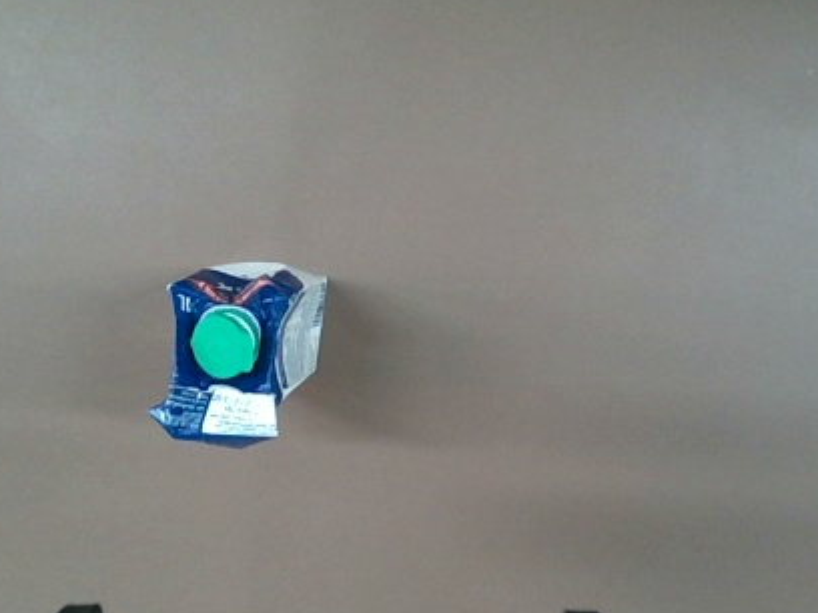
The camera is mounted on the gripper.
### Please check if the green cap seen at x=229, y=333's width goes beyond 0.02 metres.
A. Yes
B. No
A

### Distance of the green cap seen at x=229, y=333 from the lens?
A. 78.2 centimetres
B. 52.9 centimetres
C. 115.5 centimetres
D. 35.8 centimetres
D

